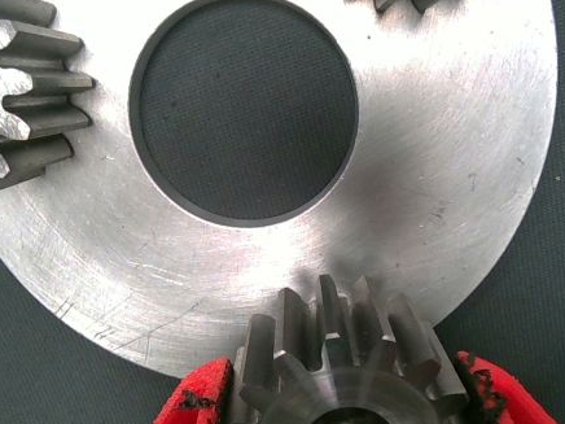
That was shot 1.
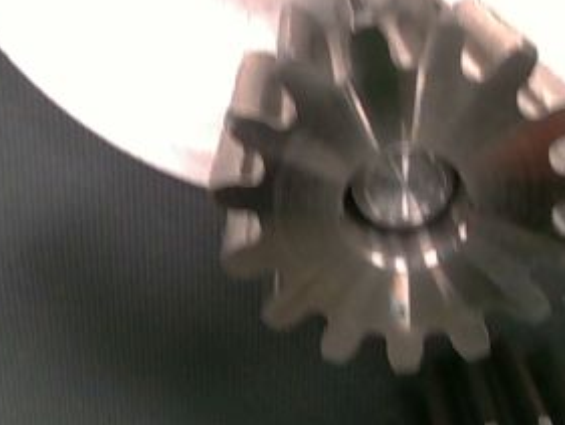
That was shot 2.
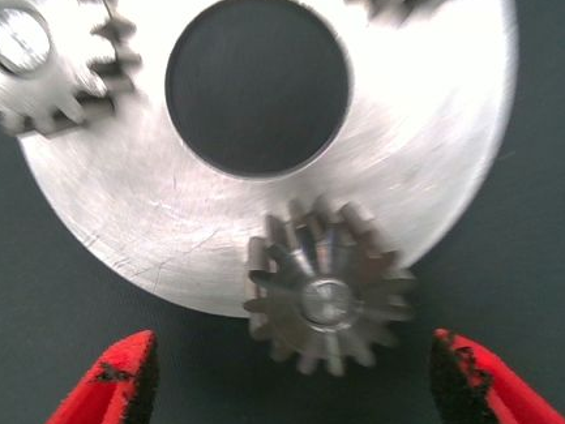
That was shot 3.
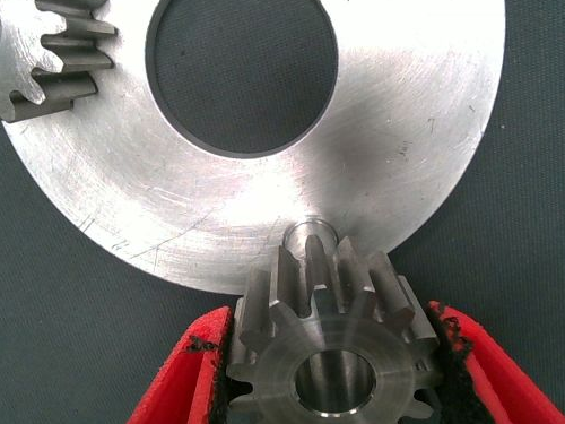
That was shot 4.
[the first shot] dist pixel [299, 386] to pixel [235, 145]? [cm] Roughly 6.3 centimetres
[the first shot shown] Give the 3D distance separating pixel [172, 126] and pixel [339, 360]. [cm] Roughly 7.0 centimetres
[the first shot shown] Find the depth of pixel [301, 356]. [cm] Roughly 7.9 centimetres
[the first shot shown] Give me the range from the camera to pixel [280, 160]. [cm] Roughly 12.0 centimetres
